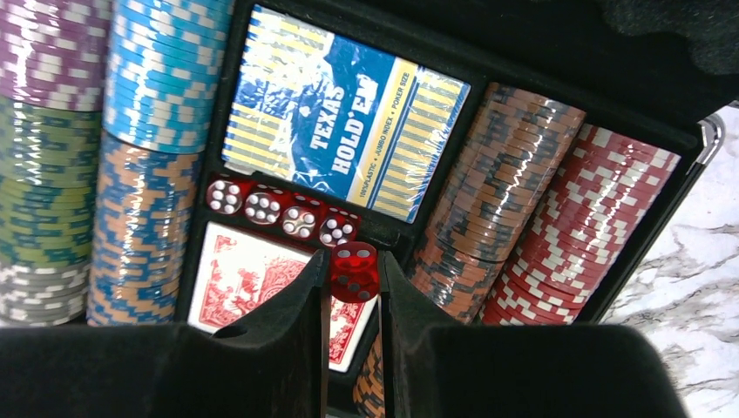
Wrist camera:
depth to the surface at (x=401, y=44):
5.8 inches.
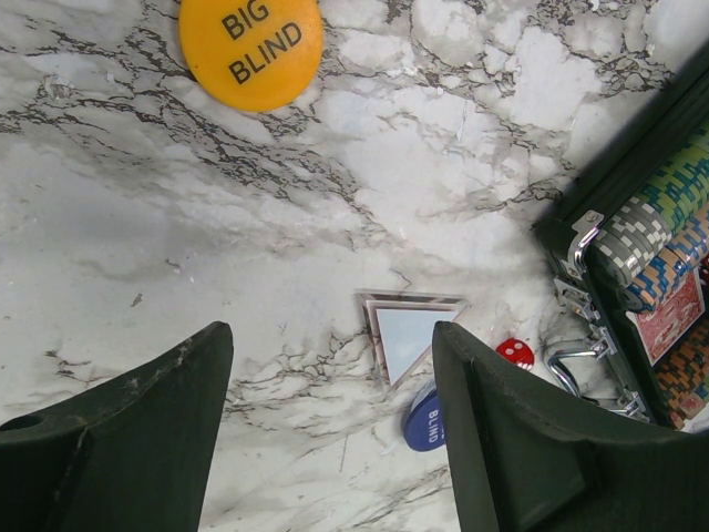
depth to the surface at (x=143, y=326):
7.5 inches.
